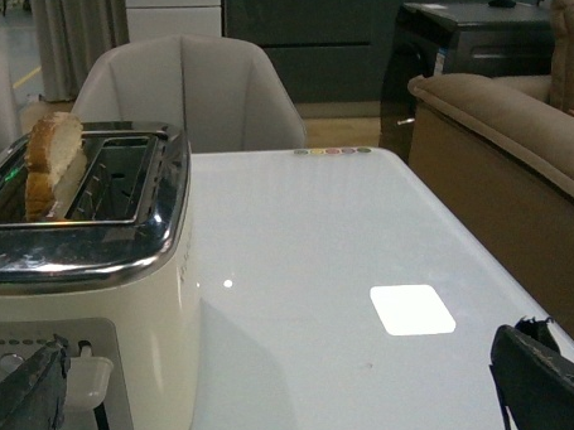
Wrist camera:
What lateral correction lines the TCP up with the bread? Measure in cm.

Left by 11.9cm

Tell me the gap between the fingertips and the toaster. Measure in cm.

16.6cm

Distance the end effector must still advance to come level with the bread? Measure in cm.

24.4cm

